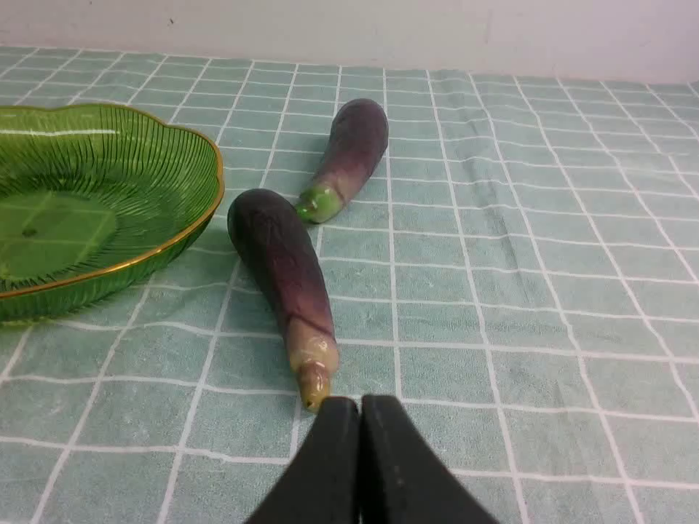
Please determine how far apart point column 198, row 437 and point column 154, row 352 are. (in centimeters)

About 5.9 cm, straight-line.

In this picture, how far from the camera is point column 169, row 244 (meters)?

Roughly 0.351 m.

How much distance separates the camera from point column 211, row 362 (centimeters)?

Close to 32.8 cm.

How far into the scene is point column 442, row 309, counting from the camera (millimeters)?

377 mm.

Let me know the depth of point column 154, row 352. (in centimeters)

Around 32.7 cm.

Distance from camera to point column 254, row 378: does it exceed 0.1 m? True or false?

True

